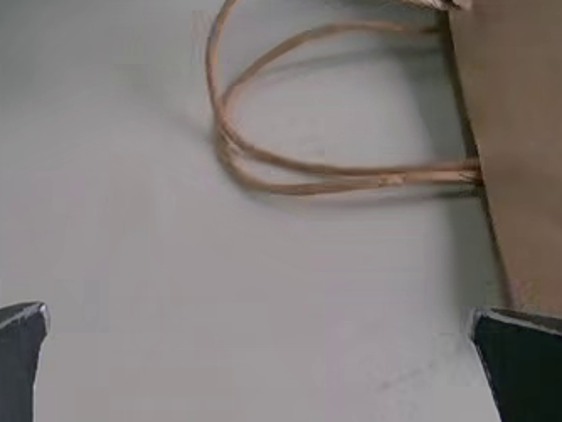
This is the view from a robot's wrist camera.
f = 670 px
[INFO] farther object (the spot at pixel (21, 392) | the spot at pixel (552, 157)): The spot at pixel (552, 157).
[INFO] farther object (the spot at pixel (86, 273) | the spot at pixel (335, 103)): The spot at pixel (335, 103).
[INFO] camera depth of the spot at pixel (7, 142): 8 inches.
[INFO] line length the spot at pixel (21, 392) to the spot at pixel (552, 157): 7 inches.
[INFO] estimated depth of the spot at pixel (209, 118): 9 inches.
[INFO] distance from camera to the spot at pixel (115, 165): 8 inches.
